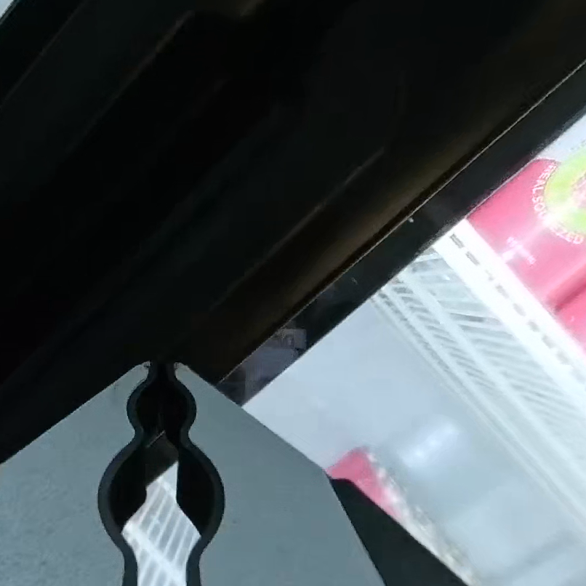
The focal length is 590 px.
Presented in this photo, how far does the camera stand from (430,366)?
2.406ft

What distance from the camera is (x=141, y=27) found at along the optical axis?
0.557ft

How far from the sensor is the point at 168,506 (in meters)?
0.510

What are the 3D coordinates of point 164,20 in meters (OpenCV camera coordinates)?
(-0.036, -0.070, 0.170)

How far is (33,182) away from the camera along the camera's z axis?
17.0cm

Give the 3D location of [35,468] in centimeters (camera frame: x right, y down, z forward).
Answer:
(-4.1, 2.8, 8.6)

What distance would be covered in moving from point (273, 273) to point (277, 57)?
5.5 cm

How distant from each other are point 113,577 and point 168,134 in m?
0.132

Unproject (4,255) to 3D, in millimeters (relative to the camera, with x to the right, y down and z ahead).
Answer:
(-88, -12, 172)

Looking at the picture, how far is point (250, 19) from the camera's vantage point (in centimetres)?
17.2

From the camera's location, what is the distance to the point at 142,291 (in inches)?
6.92

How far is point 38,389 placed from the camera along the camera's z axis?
0.580 feet

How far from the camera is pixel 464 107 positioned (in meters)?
0.179

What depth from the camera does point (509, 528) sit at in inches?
31.50
